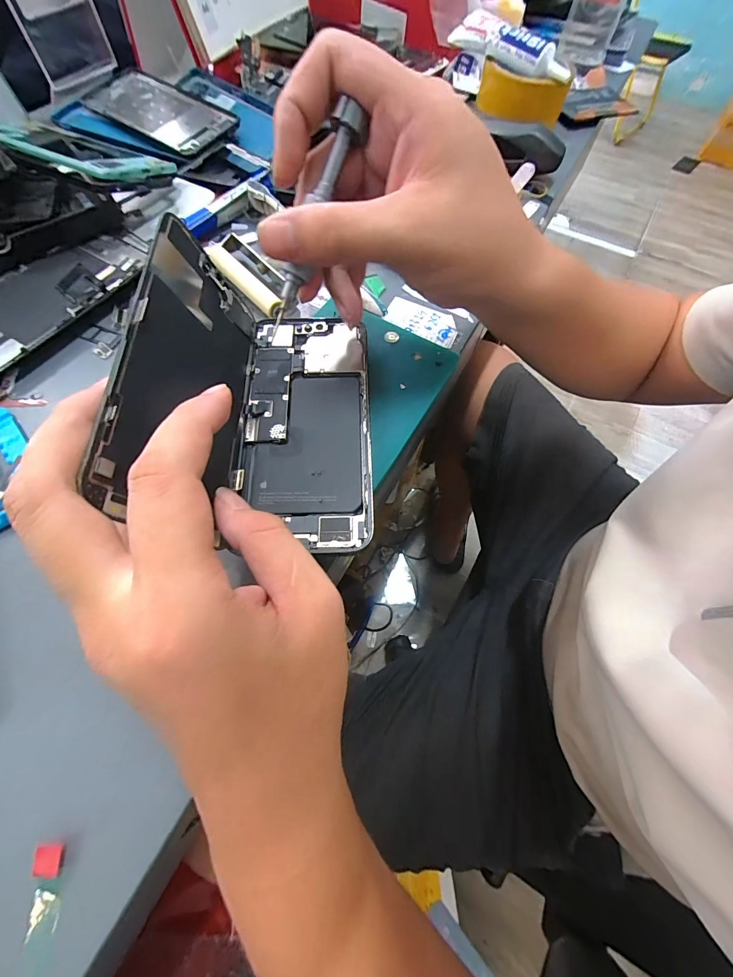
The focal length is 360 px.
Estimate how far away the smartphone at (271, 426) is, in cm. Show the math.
Edges: (165, 215), (353, 553)
True size across the line of sight ≈ 19.6 cm
Size in pixels = √((353 − 165)² + (553 − 215)²) = 387 px
Distance from the camera = focal length × true size / size in pixels = 360 × 19.6 / 387 = 18.2 cm
